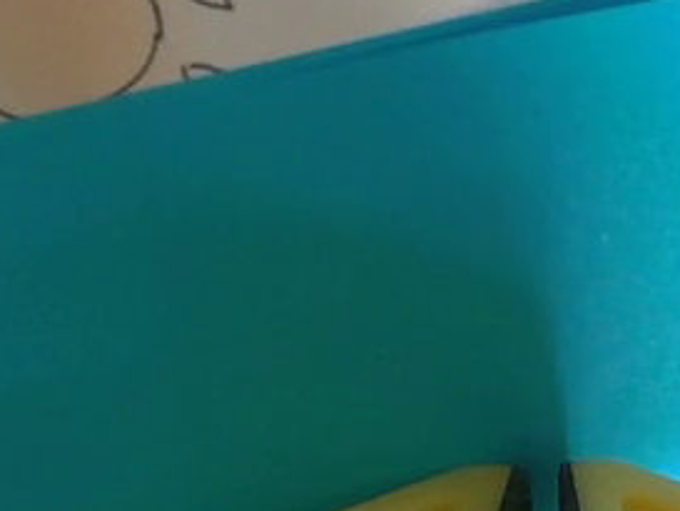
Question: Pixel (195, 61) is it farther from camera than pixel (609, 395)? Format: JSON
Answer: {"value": false}

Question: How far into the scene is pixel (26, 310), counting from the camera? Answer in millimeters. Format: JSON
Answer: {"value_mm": 71}

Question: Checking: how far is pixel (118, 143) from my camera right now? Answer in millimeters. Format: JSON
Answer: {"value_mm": 68}

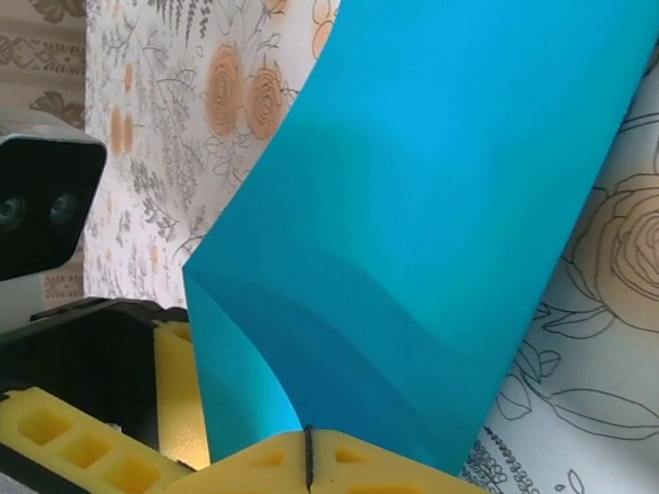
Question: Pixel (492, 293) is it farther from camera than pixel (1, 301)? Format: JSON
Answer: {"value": false}

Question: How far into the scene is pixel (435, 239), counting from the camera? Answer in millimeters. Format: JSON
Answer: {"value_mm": 112}

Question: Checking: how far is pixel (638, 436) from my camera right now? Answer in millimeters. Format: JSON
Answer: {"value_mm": 90}

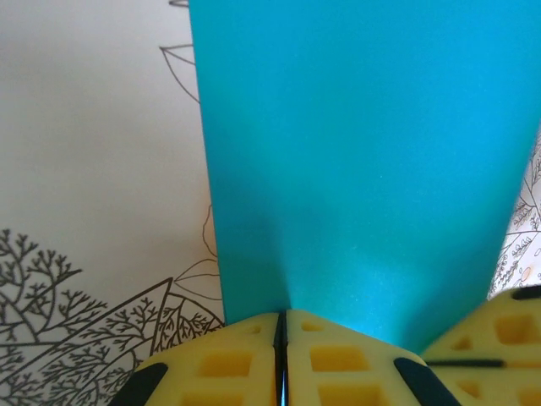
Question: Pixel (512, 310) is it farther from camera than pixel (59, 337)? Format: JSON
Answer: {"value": true}

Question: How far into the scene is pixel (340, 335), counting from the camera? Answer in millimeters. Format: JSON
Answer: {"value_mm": 73}

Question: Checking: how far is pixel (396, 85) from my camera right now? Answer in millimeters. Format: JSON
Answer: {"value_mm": 88}

